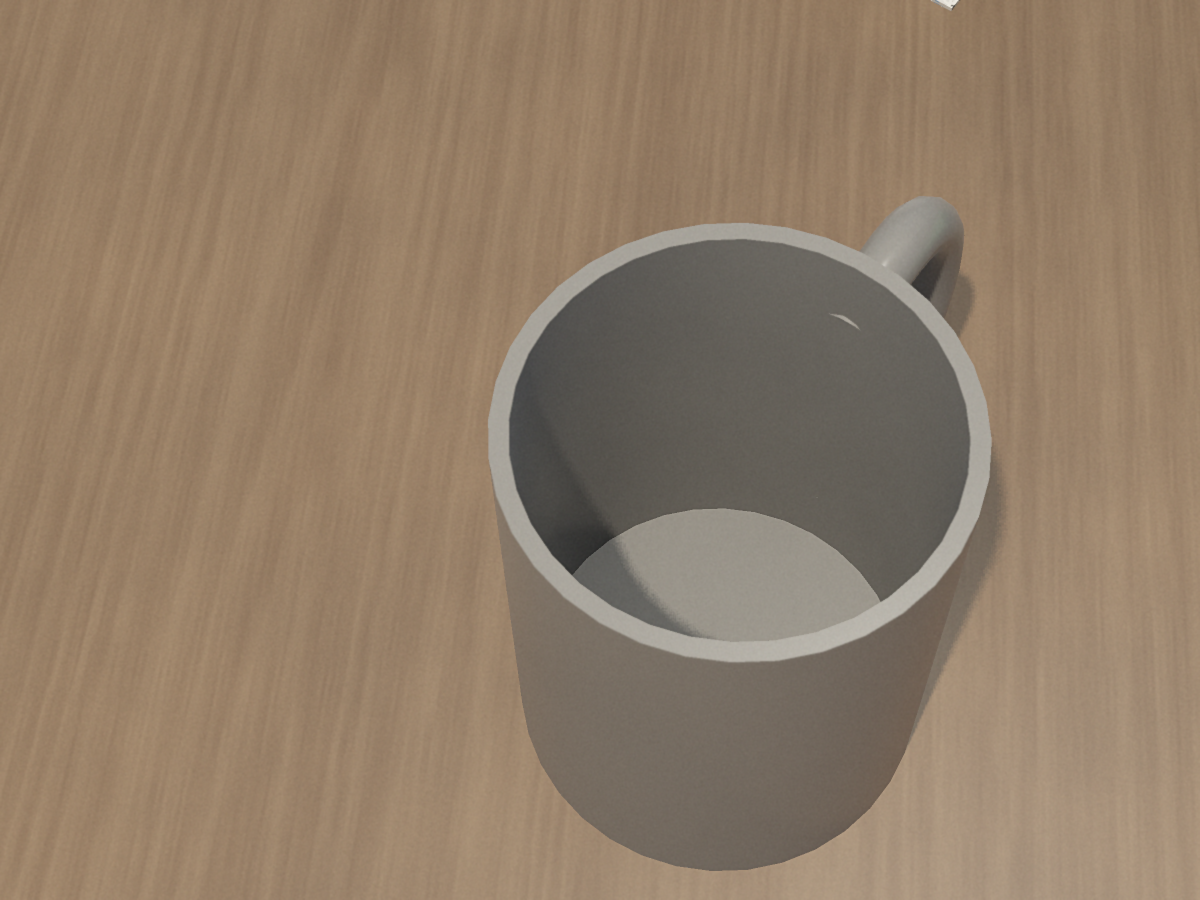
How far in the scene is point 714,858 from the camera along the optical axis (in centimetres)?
35.8

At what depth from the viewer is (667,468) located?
378 millimetres

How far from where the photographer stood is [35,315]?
0.423m

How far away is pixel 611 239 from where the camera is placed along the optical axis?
0.430 metres

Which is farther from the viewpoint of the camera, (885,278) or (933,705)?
(933,705)

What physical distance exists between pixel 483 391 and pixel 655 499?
0.047 m

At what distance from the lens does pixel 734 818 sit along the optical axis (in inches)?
13.38

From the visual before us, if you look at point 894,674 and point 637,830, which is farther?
point 637,830

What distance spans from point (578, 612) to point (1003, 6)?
0.748 feet

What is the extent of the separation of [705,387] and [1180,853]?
0.118 metres

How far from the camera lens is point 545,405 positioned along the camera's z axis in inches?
12.83

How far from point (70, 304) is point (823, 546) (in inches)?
6.38

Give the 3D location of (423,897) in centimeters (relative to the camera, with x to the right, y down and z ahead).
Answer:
(-3.1, 7.9, 36.3)

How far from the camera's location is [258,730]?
0.379 m

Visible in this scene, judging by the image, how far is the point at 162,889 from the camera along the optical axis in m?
0.365

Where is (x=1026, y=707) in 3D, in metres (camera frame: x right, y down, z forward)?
(0.078, 0.047, 0.378)

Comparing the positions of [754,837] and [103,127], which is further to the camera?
[103,127]
